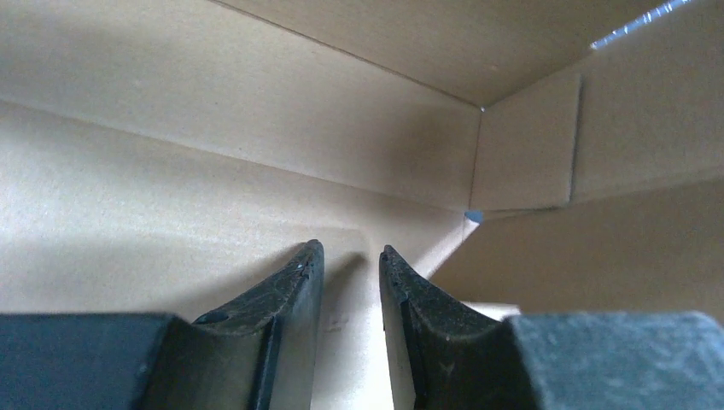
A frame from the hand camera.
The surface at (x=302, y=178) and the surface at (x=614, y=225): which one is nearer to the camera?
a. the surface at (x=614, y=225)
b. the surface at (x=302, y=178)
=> a
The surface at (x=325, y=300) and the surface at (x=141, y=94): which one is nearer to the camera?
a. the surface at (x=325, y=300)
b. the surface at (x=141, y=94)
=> b
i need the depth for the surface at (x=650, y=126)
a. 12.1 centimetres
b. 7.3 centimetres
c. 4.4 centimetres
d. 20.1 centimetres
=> a
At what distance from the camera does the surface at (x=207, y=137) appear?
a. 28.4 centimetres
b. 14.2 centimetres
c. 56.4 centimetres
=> b
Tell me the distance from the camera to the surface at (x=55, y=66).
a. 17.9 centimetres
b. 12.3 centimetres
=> b
